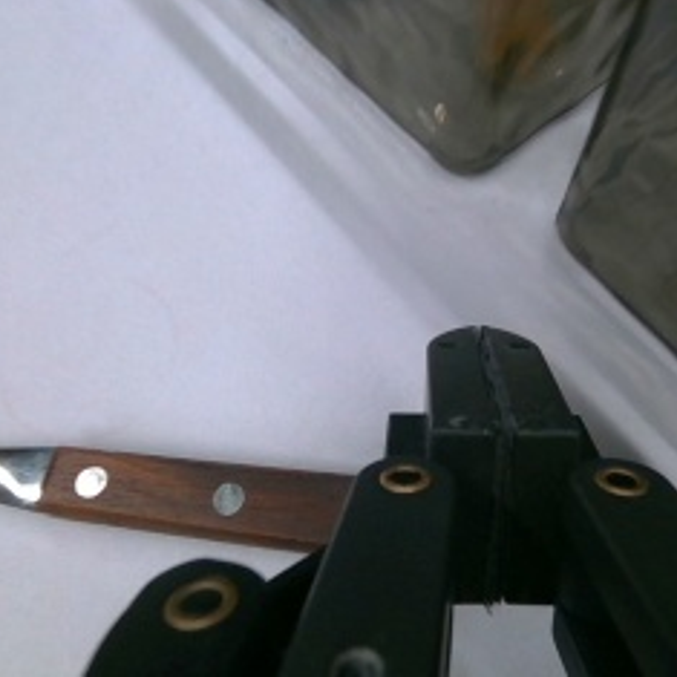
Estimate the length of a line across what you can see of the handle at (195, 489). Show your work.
Physical size ~ 1.3 cm
Edges: (191, 533), (198, 462)
Size in the image = sqrt((198 - 191)**2 + (533 - 462)**2) = 71 px
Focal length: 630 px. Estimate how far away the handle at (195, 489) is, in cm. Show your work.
Distance = focal length * physical size / size in the image = 630 * 1.3 / 71 = 11.5 cm
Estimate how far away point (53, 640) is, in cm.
11.5
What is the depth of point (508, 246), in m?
0.15
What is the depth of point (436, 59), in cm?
12.9
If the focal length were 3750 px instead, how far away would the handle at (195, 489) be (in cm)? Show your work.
Distance = focal length * physical size / size in the image = 3750 * 1.3 / 71 = 68.7 cm
